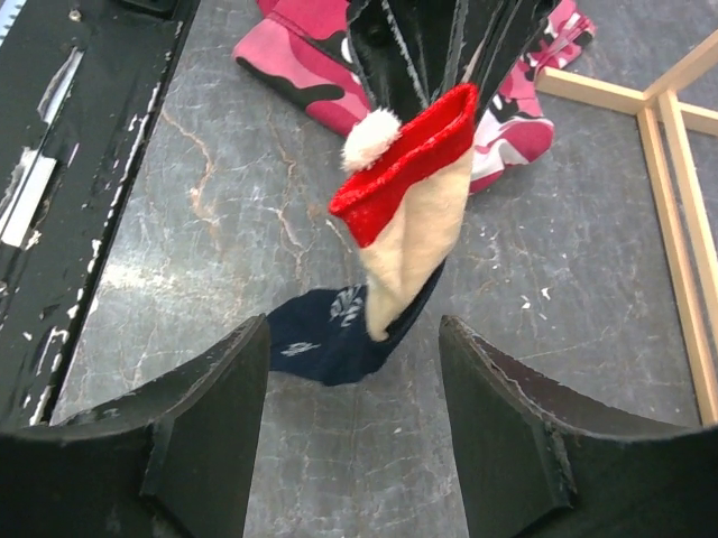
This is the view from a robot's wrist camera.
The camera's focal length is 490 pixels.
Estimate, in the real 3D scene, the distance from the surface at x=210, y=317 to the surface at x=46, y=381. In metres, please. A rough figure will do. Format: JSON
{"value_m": 0.11}
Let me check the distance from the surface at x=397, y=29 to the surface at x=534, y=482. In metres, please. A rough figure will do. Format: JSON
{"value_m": 0.16}
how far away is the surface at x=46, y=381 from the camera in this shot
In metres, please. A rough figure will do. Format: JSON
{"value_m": 0.30}
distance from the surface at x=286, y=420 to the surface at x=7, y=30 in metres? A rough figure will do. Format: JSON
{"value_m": 0.37}
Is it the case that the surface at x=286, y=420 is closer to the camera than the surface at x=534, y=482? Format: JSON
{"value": false}
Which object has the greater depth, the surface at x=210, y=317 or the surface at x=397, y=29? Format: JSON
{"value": "surface at x=210, y=317"}
